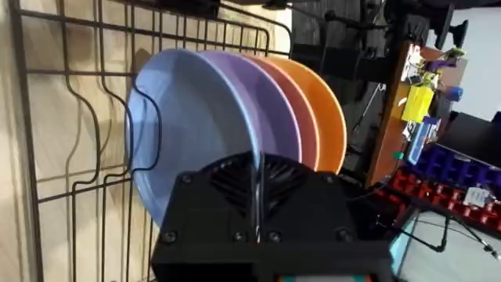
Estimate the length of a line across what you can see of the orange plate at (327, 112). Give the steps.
Physical span ~ 12.3 cm
Edges: (291, 60), (341, 165)
Apparent span = sqrt((341 - 291)**2 + (165 - 60)**2) = 116 px
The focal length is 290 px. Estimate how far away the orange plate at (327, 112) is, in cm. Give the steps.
Distance from the camera = focal length * physical span / apparent span = 290 * 12.3 / 116 = 30.8 cm
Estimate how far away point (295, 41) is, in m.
1.962
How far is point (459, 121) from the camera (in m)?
2.415
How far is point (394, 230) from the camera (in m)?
2.015
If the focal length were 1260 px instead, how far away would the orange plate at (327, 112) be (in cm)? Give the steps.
Distance from the camera = focal length * physical span / apparent span = 1260 * 12.3 / 116 = 133.6 cm
